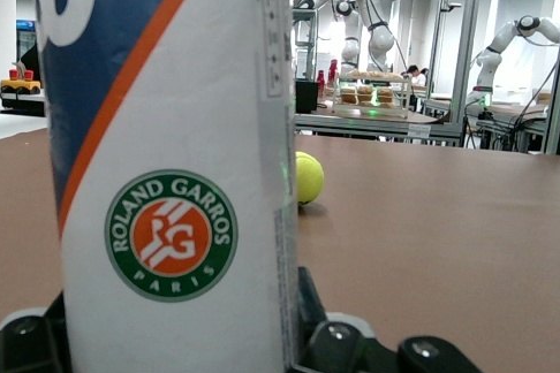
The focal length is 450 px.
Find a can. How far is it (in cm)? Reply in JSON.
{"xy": [168, 115], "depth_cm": 9.2}
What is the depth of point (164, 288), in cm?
9.8
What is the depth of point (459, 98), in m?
1.739
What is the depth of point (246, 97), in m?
0.095
